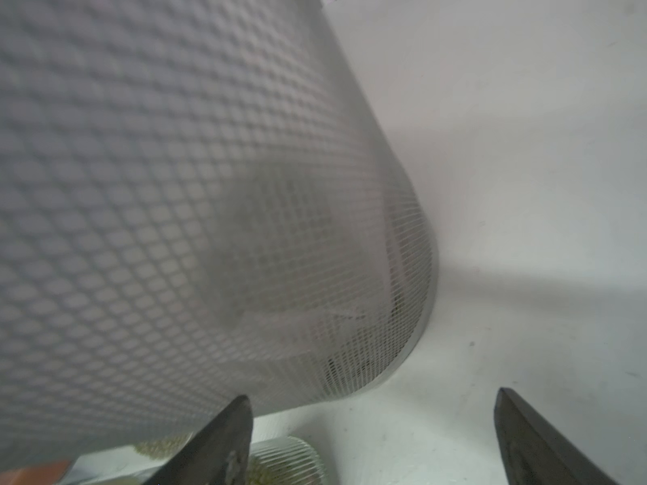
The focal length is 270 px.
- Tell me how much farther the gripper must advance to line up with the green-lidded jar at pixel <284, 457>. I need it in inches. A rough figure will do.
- 2 in
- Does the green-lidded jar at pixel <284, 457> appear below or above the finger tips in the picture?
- below
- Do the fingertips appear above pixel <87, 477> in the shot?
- yes
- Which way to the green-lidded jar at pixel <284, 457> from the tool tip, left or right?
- left
